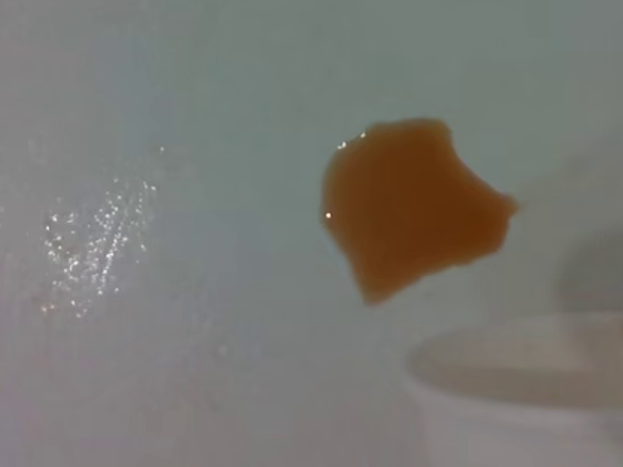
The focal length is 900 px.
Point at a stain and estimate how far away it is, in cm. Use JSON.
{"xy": [409, 203], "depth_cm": 21.9}
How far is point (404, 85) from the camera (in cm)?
22.3
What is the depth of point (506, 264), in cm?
21.8
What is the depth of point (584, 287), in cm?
21.9
